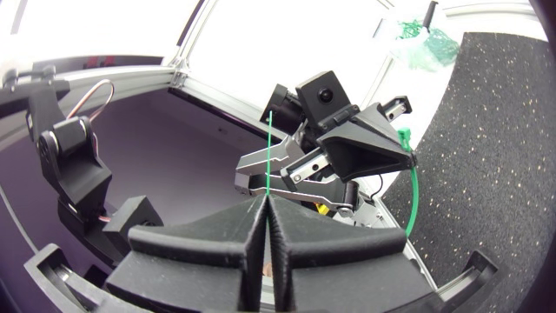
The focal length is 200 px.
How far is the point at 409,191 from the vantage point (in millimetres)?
385

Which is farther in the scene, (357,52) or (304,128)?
(357,52)

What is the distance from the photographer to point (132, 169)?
1.457 metres

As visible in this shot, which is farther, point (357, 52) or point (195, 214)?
point (195, 214)

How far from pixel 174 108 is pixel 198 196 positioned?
1.755 meters

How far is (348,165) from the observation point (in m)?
0.167

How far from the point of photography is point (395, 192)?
1.407 feet

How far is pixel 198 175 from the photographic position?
1.966m

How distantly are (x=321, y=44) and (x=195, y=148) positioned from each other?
6.770 ft

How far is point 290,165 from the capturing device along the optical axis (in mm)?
192

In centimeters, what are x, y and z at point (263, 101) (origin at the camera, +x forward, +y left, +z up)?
(77.1, 2.5, 18.0)

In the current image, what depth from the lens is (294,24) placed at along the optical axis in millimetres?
657

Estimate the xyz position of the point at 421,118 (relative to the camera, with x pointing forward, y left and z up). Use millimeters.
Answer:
(441, -436, 80)

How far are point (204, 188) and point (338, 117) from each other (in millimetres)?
1862

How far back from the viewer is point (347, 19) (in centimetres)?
63.9

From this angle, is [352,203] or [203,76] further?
[203,76]

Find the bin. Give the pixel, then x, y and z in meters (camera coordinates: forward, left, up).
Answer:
(417, 39), at (0.317, -0.349, 0.253)

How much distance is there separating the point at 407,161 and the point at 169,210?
5.326ft
